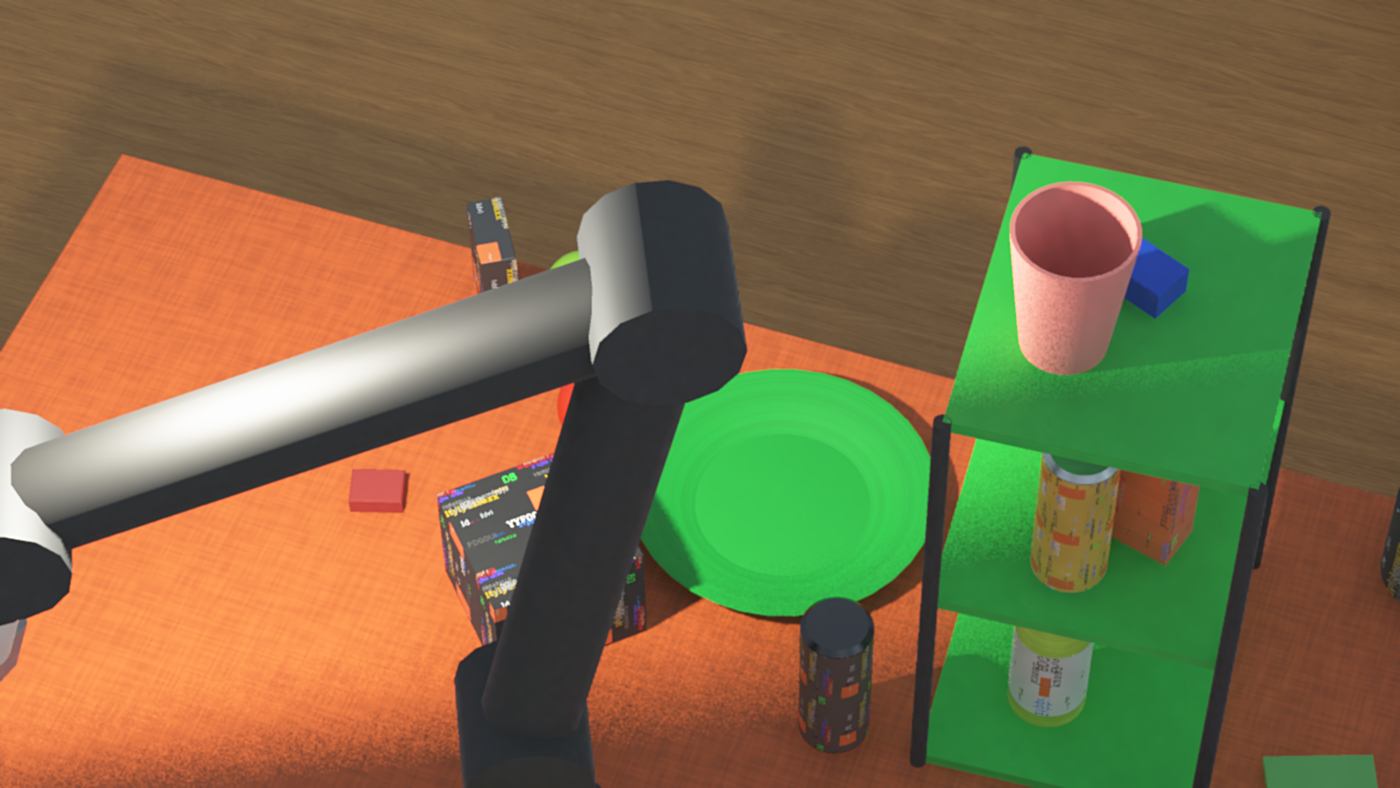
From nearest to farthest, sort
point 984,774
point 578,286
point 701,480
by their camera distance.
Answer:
point 578,286 < point 984,774 < point 701,480

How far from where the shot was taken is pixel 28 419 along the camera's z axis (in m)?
2.174

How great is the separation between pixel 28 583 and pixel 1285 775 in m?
0.949

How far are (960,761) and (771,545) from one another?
0.242 meters

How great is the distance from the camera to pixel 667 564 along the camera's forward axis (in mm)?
2667

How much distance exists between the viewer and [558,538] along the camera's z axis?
2199 mm

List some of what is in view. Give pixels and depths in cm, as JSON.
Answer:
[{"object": "block", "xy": [377, 490], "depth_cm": 272.1}, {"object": "can", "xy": [1073, 523], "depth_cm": 235.1}]

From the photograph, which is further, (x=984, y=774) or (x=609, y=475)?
(x=984, y=774)

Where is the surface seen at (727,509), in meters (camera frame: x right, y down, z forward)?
(0.021, 0.090, 2.721)

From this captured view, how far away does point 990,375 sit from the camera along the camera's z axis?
228.4cm

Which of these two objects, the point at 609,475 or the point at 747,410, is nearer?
the point at 609,475

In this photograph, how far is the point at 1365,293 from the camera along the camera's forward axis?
3985 mm

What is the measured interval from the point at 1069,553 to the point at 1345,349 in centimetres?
163.5

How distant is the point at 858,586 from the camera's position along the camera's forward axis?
2657 millimetres

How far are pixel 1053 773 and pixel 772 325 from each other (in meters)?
1.457

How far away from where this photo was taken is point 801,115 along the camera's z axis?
13.657ft

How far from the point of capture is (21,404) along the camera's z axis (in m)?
2.797

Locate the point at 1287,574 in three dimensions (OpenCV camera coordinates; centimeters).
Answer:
(44.9, 13.8, 268.2)
